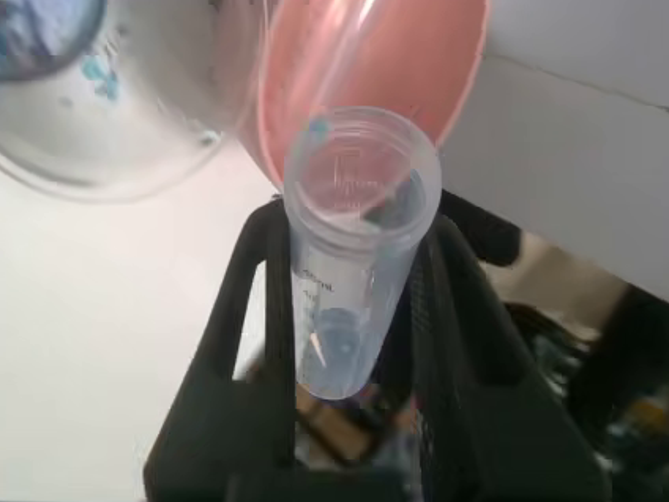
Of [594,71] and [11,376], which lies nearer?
[11,376]

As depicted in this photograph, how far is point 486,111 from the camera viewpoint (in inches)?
20.39

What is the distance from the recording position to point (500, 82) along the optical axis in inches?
18.03

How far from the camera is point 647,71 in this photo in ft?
1.104

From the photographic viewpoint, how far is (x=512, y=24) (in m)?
0.379

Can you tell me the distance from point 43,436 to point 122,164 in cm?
17.4

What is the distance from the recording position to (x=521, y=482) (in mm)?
68

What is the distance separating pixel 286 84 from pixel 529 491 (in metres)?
0.239

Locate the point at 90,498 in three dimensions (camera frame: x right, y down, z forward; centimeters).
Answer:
(-17.4, 17.6, 35.5)

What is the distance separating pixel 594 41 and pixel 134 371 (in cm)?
36.8

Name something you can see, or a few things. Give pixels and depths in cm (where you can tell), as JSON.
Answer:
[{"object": "clear test tube", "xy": [347, 254]}, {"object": "bowl", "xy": [426, 49], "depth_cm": 28.6}]

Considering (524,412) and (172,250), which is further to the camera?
(172,250)

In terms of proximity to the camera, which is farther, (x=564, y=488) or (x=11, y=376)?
(x=11, y=376)

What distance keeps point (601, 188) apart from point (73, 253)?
0.464 meters

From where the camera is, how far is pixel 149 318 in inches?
12.07

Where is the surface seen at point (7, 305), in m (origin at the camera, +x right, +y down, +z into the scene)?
(-0.156, 0.026, 0.235)

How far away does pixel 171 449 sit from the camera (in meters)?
0.071

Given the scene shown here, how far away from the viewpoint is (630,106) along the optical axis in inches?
14.81
